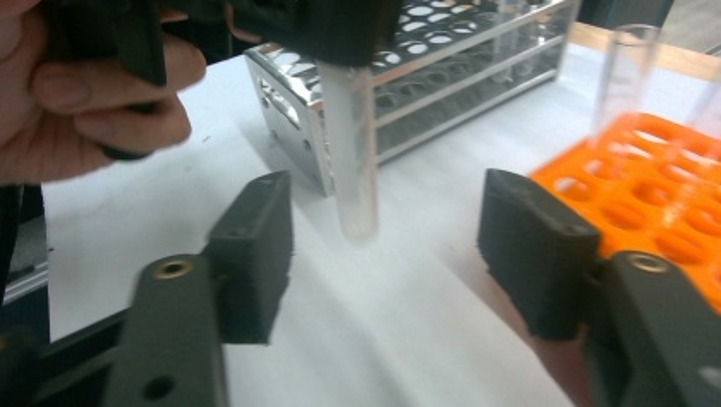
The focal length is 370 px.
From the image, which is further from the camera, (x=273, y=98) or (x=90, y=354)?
(x=273, y=98)

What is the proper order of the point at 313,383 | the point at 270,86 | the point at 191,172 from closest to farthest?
the point at 313,383 < the point at 270,86 < the point at 191,172

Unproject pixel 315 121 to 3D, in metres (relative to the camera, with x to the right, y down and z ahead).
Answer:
(-0.027, -0.048, 0.218)

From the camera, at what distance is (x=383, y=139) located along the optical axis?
26.3cm

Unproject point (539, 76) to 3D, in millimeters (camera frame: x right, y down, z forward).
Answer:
(156, -111, 323)

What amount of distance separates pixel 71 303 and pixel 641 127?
0.341m

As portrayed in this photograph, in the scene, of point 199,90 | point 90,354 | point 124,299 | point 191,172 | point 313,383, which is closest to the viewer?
point 90,354

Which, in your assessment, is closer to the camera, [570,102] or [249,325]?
[249,325]

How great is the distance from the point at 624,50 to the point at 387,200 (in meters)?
0.148

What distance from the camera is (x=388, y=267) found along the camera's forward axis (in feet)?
0.701

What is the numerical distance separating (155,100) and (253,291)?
13.4 centimetres

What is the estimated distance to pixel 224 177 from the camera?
0.937 ft

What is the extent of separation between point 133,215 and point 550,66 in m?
0.360

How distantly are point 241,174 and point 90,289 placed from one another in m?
0.121

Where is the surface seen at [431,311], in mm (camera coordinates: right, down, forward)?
(37, 56, 192)

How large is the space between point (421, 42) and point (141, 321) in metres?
0.244

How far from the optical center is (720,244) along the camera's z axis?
0.479ft

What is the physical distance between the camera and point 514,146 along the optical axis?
27.8 cm

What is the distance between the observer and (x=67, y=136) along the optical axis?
0.579ft

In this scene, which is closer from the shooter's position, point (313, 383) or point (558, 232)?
point (558, 232)

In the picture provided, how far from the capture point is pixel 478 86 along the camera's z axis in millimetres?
294

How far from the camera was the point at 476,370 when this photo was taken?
0.169 m

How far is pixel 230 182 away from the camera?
0.280 meters
